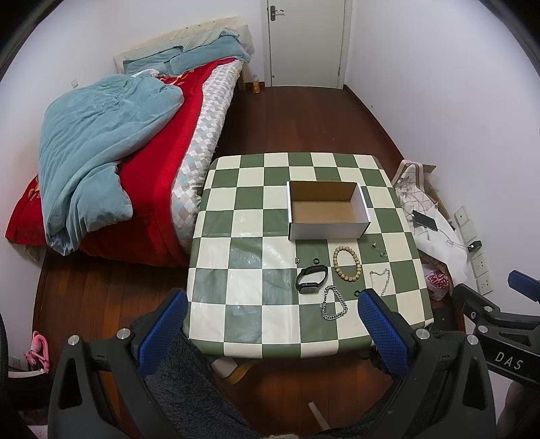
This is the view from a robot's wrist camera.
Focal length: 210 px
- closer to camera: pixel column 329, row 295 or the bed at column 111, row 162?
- Pixel column 329, row 295
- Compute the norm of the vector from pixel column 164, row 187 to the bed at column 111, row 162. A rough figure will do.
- 10 inches
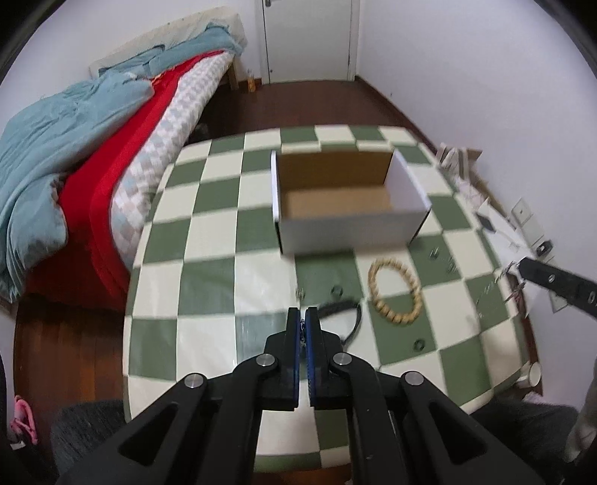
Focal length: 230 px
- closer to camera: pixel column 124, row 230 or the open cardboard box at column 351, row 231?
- The open cardboard box at column 351, row 231
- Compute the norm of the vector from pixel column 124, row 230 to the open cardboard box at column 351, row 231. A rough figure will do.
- 16 inches
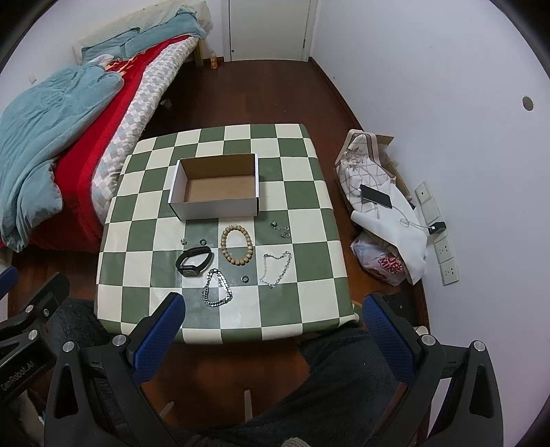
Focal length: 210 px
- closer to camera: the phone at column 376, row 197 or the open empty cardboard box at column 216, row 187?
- The open empty cardboard box
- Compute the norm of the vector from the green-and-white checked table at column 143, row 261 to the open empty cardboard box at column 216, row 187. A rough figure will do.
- 9 inches
